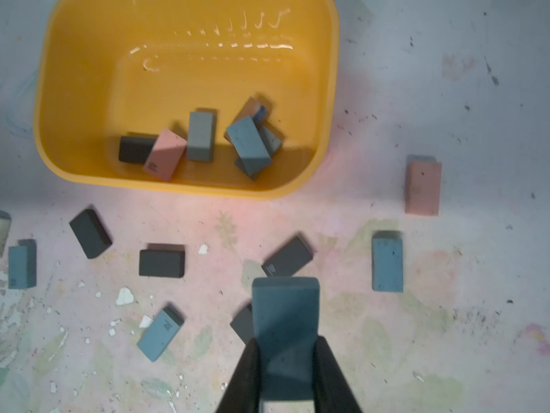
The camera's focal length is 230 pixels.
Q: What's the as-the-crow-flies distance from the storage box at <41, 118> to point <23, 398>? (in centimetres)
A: 29cm
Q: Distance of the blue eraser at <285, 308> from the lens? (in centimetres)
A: 8cm
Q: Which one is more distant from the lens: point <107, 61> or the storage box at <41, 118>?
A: point <107, 61>
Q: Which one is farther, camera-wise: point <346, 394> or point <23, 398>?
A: point <23, 398>
